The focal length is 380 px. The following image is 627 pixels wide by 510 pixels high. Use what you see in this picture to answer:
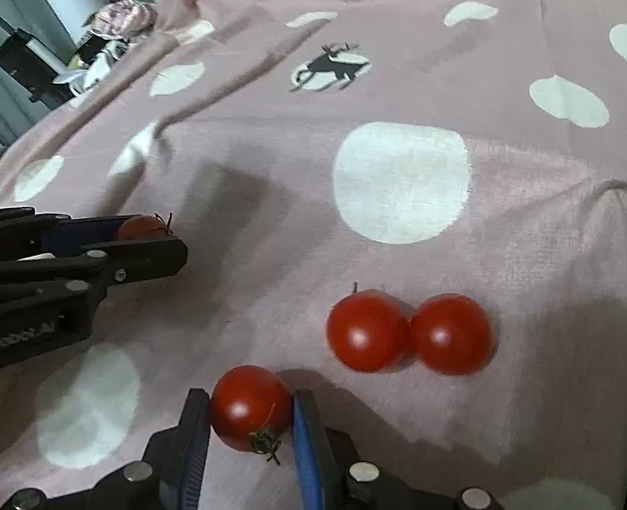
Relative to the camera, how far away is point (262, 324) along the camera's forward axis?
0.159 meters

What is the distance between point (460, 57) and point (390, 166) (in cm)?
18.4

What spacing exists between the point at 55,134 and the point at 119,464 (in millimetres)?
401

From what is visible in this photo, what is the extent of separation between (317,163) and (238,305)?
8.4cm

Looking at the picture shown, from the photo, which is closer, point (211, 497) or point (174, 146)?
point (211, 497)

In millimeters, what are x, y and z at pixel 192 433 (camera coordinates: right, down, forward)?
(-30, 45, 84)

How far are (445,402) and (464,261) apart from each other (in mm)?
65

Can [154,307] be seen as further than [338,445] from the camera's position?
Yes

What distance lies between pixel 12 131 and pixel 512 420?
98.18 inches

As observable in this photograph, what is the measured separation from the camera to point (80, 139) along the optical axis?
0.351 meters

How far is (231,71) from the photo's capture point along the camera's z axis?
1.115 ft

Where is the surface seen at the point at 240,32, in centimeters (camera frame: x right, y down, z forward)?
(-8.2, -29.8, 42.6)

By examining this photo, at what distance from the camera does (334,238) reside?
7.19 inches

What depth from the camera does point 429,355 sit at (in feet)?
0.393

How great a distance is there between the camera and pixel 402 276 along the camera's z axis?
161mm

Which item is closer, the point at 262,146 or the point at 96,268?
the point at 96,268

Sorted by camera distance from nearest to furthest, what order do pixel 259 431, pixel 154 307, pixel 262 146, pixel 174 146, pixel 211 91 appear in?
pixel 259 431 → pixel 154 307 → pixel 262 146 → pixel 174 146 → pixel 211 91

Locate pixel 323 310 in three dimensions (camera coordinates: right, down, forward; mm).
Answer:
(4, 23, 157)

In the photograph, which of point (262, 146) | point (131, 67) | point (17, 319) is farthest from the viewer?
point (131, 67)

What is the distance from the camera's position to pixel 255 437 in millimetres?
96

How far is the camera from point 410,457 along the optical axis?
0.110 meters

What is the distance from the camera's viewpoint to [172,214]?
8.48 inches

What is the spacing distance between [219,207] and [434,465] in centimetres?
17.0
